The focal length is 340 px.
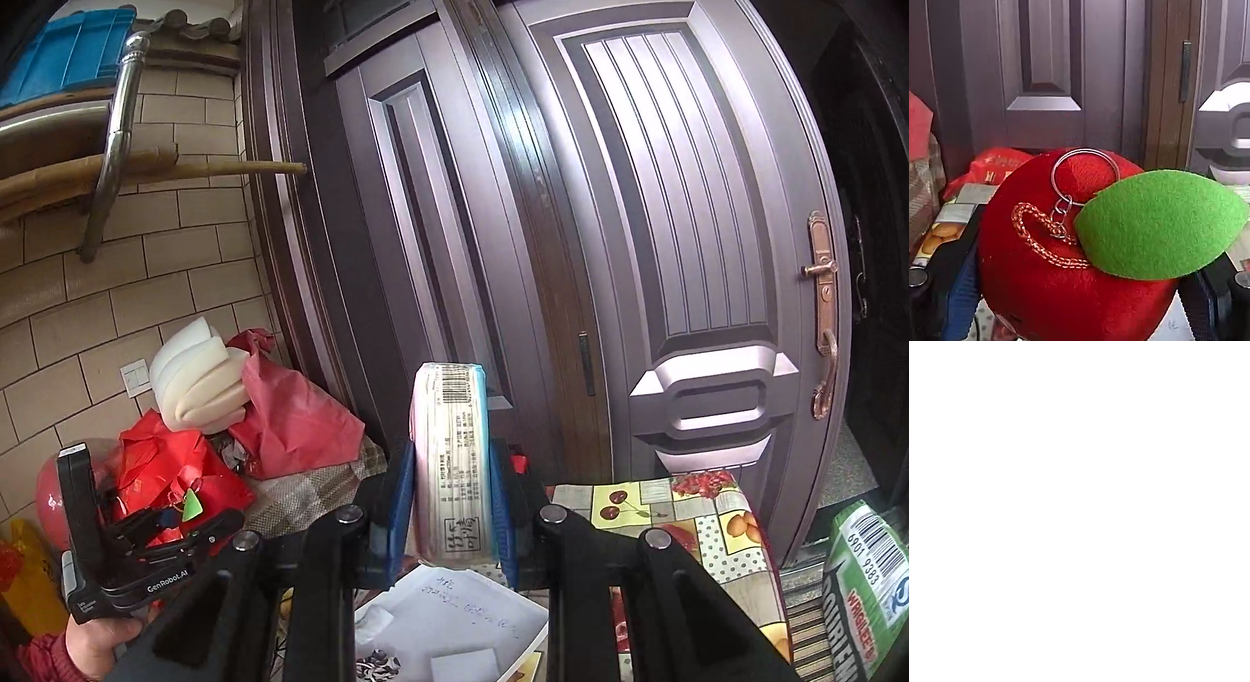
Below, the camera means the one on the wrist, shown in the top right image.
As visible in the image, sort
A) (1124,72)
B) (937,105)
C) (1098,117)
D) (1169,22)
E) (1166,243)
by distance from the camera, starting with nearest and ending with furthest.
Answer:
1. (1166,243)
2. (1169,22)
3. (937,105)
4. (1124,72)
5. (1098,117)

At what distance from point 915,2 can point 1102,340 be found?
77.8 centimetres

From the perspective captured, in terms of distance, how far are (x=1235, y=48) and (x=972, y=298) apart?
0.940m

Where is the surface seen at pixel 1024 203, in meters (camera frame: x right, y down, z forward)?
(-0.015, 0.009, 0.093)

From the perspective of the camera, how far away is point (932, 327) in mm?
66

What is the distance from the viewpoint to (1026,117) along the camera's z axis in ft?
3.118

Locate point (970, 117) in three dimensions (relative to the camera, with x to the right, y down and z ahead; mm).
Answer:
(-319, -150, 955)

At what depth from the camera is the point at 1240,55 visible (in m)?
0.830

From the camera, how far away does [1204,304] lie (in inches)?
2.95

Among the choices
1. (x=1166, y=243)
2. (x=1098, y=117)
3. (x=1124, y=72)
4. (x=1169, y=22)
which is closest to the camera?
(x=1166, y=243)

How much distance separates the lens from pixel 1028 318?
83 millimetres

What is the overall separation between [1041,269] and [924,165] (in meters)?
0.659

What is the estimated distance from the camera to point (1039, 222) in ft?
0.292

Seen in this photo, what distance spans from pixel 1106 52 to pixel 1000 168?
0.425m

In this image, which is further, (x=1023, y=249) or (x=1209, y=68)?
(x=1209, y=68)

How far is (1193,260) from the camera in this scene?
7.6cm

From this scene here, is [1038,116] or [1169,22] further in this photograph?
[1038,116]

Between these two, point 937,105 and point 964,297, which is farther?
point 937,105

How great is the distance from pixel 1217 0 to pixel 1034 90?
1.825 feet

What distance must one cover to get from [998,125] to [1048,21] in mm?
331

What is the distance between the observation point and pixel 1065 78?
0.887 metres

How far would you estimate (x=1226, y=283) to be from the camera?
0.078 m

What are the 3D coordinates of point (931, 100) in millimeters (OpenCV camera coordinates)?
(-353, -158, 745)
